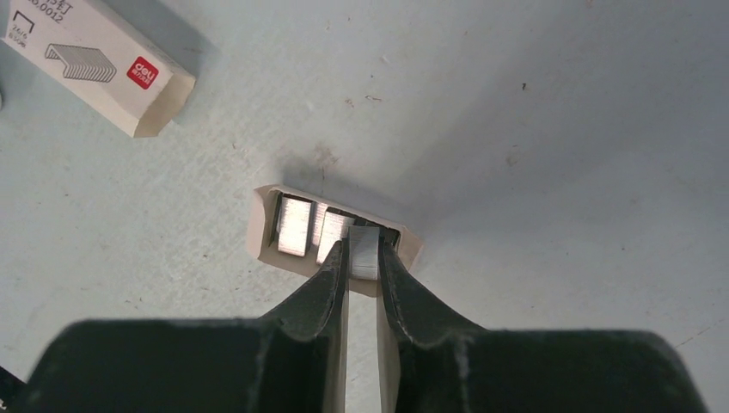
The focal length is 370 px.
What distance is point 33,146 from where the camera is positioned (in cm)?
16.8

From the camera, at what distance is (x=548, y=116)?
0.13 metres

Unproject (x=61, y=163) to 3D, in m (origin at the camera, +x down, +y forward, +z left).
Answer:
(-0.020, 0.169, 0.141)

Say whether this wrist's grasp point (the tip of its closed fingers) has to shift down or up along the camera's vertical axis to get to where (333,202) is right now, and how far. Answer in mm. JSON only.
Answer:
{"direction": "up", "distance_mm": 18}

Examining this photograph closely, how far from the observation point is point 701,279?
0.14 meters

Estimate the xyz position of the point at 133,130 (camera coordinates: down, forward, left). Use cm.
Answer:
(-2.7, 12.9, 8.2)

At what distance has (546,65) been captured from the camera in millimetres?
122

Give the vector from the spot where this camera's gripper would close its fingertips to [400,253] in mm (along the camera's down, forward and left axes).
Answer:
(2, 1, -15)

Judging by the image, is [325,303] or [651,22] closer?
[325,303]

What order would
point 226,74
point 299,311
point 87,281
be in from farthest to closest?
point 87,281
point 226,74
point 299,311

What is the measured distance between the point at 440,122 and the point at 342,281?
2.75 inches

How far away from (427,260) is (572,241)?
0.06m

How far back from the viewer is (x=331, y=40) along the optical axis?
12.9 centimetres

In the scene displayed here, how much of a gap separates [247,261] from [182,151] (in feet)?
0.19

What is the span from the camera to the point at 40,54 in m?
0.12

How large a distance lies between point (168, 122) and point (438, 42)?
11.2 cm

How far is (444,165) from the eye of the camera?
0.14 metres

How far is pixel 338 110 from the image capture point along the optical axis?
13.9cm

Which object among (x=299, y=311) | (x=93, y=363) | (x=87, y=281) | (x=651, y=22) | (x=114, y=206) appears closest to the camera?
(x=93, y=363)

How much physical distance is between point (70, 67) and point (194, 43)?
0.134 feet

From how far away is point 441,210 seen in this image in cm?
14.8

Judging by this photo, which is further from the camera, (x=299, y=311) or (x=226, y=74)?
(x=226, y=74)

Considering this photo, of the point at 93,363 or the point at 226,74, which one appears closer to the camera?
the point at 93,363

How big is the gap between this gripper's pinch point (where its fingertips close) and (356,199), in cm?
2.0

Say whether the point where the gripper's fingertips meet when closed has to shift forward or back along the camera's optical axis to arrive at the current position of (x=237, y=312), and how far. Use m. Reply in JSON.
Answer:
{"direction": "forward", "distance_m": 0.039}

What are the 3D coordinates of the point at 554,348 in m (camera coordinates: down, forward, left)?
(0.012, 0.032, -0.016)

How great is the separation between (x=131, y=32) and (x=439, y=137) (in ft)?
0.38
